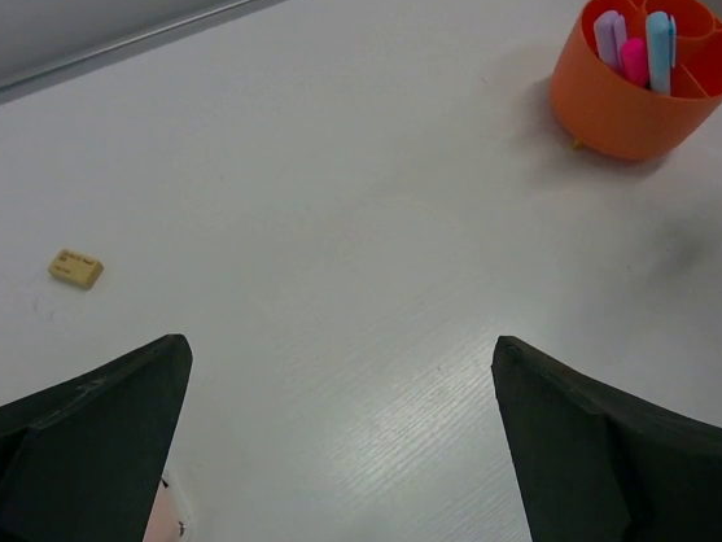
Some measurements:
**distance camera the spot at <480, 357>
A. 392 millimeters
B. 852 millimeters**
A

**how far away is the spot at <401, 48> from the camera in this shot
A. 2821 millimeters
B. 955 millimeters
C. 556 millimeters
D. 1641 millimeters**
C

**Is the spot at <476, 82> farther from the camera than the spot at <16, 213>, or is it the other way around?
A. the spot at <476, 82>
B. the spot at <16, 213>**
A

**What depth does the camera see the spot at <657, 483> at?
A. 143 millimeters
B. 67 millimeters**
B

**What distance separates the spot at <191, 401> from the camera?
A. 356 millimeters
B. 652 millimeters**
A

